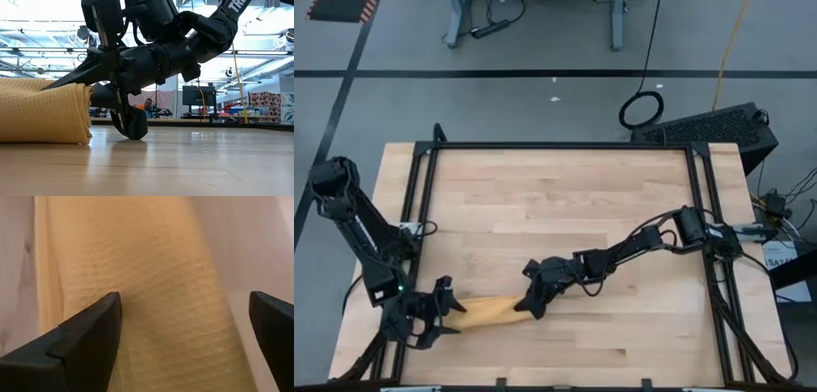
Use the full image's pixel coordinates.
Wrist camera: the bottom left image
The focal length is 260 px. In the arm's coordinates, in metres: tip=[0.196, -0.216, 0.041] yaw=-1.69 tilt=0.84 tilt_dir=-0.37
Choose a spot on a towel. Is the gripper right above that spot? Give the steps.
Towel: pixel (133, 252)
Spot straight below the gripper: (178, 312)
Error right in the picture ~ -0.021 m
Error up in the picture ~ 0.030 m
Picture right, in the arm's axes = (cos(yaw), sin(yaw)) = (cos(-1.69), sin(-1.69)) = (-0.119, -0.993)
Picture up, in the arm's axes = (-sin(yaw), cos(yaw)) = (0.993, -0.119)
Move = error right * picture right + error up * picture up = -0.021 * (-0.119, -0.993) + 0.030 * (0.993, -0.119) = (0.032, 0.017) m
Goal = tip + move = (0.196, -0.216) + (0.032, 0.017) = (0.228, -0.199) m
Length of the move = sqrt(0.032**2 + 0.017**2) = 0.036 m
Lined up (within 0.02 m)? 0.036 >= 0.02, so no
